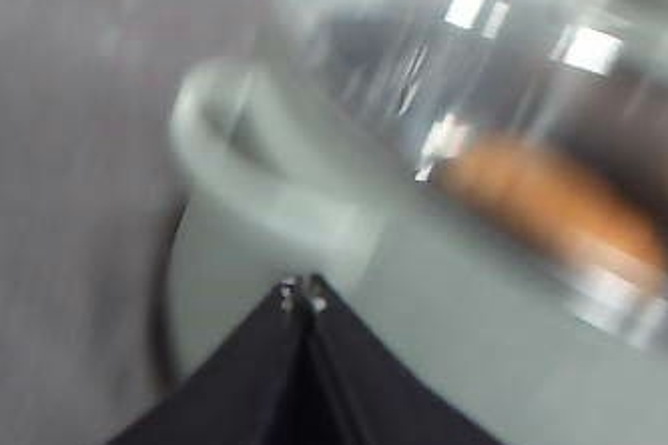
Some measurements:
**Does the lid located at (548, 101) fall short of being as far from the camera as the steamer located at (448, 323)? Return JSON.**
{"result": "no"}

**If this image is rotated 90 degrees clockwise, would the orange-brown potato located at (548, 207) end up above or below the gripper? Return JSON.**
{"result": "below"}

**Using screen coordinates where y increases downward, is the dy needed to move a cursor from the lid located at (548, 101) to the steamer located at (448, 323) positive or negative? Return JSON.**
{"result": "positive"}

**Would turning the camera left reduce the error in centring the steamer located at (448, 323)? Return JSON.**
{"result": "no"}

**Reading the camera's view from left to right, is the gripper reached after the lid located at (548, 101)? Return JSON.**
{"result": "no"}

